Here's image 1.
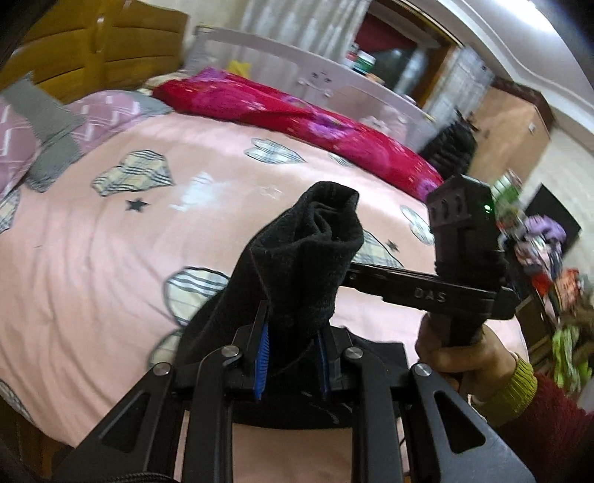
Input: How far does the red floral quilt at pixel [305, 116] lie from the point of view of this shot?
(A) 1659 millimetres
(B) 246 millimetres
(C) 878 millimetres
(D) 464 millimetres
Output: (C) 878 millimetres
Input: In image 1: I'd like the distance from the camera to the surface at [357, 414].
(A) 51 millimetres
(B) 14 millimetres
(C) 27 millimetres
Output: (A) 51 millimetres
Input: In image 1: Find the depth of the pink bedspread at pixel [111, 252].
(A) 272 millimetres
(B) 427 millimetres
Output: (A) 272 millimetres
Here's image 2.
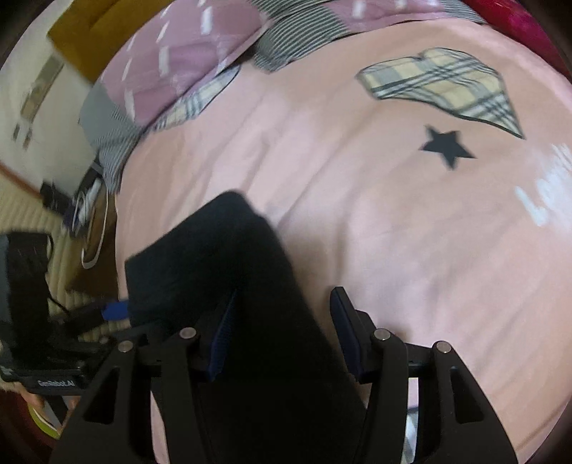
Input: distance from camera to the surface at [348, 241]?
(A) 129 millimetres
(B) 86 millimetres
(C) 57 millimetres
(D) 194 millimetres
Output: (A) 129 millimetres
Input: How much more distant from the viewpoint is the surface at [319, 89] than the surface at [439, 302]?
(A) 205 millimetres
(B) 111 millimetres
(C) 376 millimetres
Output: (B) 111 millimetres
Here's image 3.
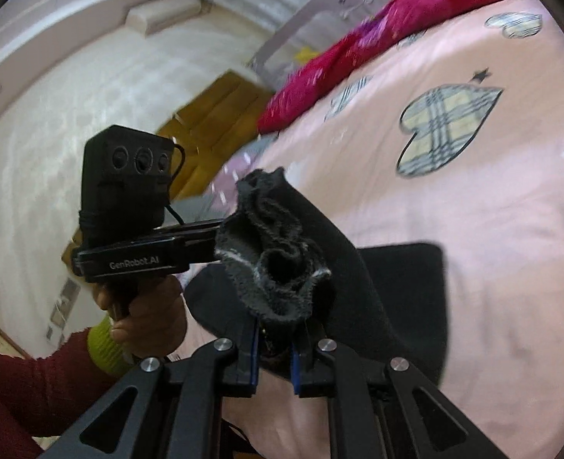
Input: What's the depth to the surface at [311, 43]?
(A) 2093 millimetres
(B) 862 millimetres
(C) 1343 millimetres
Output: (C) 1343 millimetres
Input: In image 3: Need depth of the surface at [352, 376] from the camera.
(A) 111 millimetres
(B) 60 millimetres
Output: (B) 60 millimetres
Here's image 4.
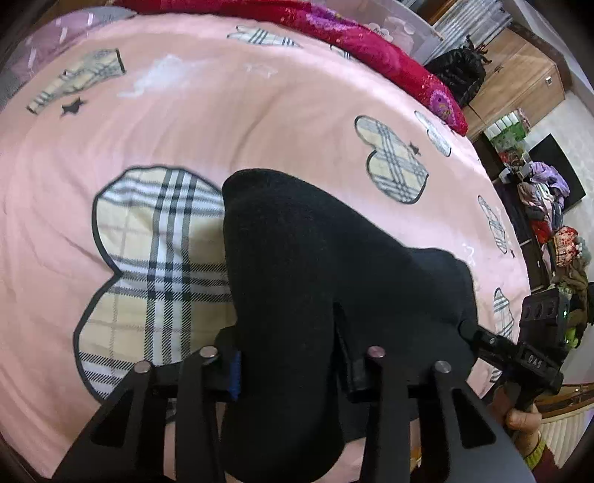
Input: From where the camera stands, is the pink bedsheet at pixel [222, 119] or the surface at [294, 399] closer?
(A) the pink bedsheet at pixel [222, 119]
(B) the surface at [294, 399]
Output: (B) the surface at [294, 399]
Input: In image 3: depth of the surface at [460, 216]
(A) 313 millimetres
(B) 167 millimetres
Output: (B) 167 millimetres
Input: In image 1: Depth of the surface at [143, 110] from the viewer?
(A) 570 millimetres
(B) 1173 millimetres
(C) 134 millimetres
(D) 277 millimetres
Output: (A) 570 millimetres
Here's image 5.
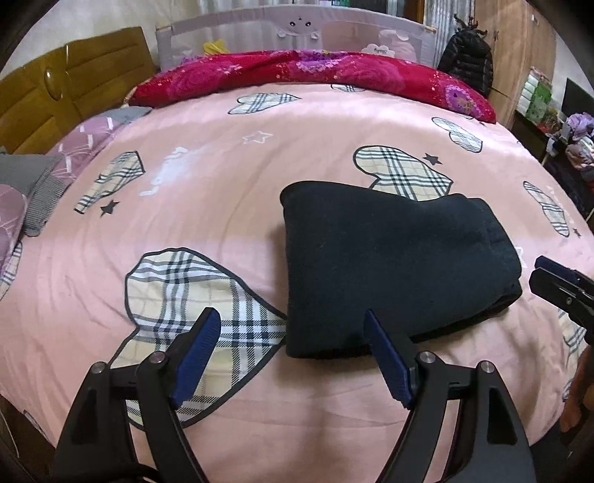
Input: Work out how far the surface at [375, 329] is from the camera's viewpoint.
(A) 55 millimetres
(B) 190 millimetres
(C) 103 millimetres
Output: (C) 103 millimetres
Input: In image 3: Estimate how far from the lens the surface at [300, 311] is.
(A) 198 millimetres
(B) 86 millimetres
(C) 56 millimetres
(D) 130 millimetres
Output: (B) 86 millimetres
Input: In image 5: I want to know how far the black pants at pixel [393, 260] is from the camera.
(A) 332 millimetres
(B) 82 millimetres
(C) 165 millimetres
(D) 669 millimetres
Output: (C) 165 millimetres
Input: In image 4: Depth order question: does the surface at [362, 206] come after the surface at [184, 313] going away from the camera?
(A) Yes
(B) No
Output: (A) Yes
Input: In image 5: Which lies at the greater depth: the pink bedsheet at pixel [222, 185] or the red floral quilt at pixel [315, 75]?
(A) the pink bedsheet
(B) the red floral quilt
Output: (B) the red floral quilt
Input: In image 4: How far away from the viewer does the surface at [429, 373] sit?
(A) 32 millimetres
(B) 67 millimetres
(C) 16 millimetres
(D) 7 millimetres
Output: (B) 67 millimetres
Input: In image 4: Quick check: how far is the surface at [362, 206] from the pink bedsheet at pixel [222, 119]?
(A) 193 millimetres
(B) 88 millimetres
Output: (A) 193 millimetres
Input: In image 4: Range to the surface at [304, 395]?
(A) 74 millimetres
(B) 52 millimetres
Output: (A) 74 millimetres
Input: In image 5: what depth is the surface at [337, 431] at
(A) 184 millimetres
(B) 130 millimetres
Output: (B) 130 millimetres
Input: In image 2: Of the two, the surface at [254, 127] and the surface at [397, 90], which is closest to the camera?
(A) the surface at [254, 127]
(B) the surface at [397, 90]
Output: (B) the surface at [397, 90]
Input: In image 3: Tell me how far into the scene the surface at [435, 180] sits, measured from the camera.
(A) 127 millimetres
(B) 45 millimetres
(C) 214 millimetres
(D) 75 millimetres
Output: (C) 214 millimetres
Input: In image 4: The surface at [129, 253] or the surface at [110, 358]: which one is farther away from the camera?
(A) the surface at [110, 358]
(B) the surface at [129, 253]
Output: (B) the surface at [129, 253]
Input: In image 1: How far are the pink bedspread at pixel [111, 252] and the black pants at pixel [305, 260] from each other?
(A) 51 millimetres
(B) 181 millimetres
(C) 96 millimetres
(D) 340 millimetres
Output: (D) 340 millimetres
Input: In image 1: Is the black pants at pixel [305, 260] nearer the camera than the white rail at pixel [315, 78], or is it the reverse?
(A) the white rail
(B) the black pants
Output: (B) the black pants
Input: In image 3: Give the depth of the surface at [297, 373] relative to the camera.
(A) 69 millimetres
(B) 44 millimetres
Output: (A) 69 millimetres
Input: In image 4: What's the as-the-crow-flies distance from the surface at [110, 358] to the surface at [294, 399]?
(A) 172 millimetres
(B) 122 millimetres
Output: (B) 122 millimetres
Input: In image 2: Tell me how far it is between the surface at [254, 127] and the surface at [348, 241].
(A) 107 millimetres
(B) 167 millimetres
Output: (B) 167 millimetres
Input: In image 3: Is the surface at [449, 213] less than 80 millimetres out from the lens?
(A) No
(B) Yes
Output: (A) No
